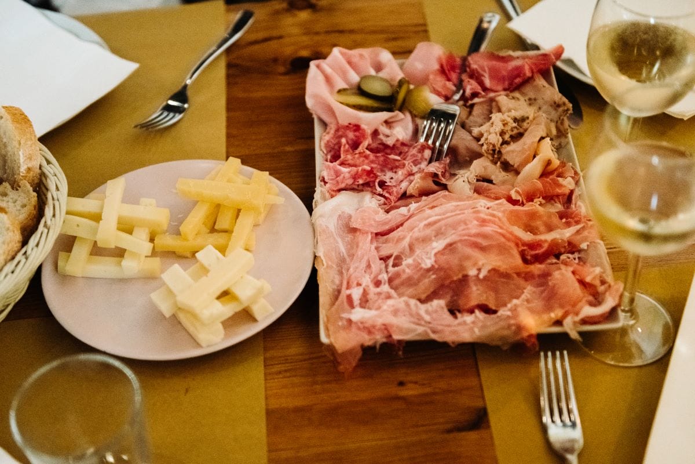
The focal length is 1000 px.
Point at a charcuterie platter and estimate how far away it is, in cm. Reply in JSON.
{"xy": [451, 209], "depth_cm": 78.0}
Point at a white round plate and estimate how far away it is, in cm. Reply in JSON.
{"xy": [131, 299], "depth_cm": 76.9}
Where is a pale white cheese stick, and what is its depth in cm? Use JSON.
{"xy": [110, 268], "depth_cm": 77.7}
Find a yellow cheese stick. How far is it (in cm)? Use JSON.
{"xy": [226, 194], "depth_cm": 79.8}
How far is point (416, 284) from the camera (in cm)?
73.8
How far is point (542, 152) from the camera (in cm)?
81.1
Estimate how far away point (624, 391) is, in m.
0.714
